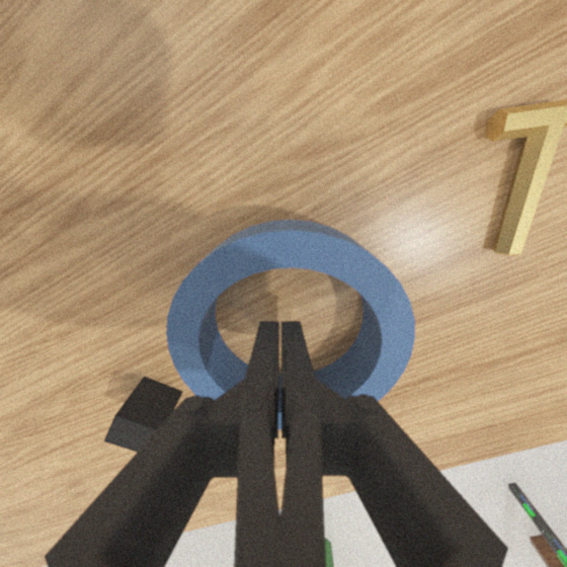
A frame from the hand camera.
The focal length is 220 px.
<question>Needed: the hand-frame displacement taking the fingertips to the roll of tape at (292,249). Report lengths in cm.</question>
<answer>right: 0.4 centimetres; up: 4.5 centimetres; back: 0.7 centimetres</answer>
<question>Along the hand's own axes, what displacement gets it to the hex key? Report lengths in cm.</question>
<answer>right: 8.9 centimetres; up: 7.1 centimetres; forward: 0.8 centimetres</answer>
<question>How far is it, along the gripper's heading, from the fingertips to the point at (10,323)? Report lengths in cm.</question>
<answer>2.1 centimetres</answer>
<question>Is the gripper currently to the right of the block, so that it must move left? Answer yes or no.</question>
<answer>yes</answer>
